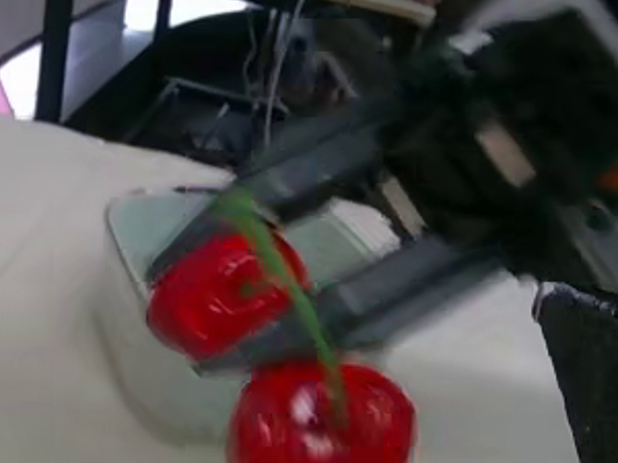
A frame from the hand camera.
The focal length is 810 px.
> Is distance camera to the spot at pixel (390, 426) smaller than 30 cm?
yes
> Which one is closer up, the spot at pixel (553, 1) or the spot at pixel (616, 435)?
the spot at pixel (616, 435)
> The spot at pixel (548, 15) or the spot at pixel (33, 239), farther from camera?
the spot at pixel (33, 239)
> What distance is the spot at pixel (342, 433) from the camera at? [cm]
13.0 cm
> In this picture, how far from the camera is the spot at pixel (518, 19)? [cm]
17.0 cm
